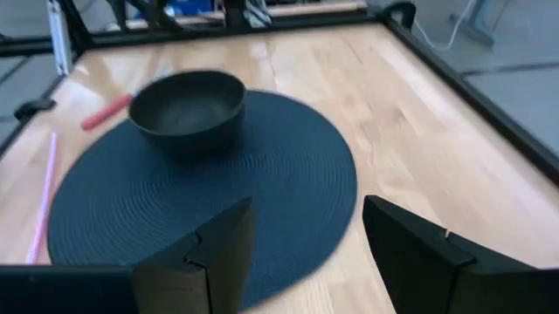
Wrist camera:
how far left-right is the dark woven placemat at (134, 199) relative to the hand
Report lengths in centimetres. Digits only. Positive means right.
-18.9
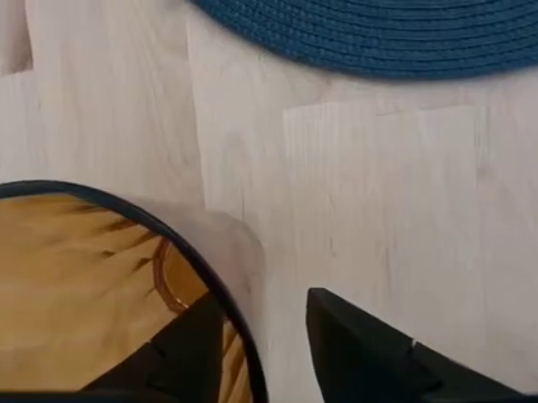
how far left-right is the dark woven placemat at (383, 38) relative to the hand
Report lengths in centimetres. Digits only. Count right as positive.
+6.7
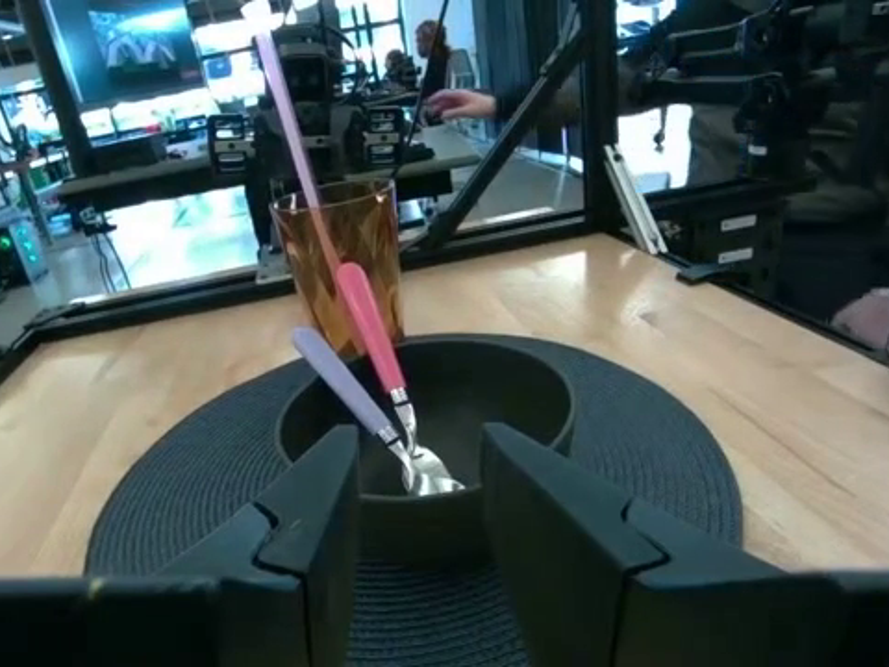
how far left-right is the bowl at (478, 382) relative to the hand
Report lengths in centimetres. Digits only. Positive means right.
+6.0
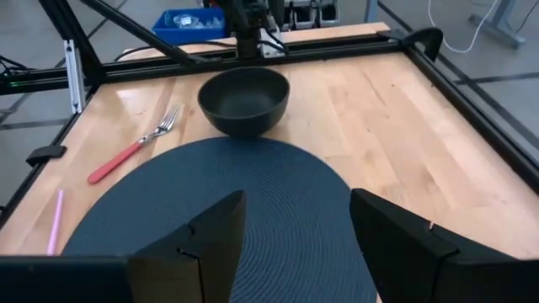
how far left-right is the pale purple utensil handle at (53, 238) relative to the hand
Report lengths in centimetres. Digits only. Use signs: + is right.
-29.8
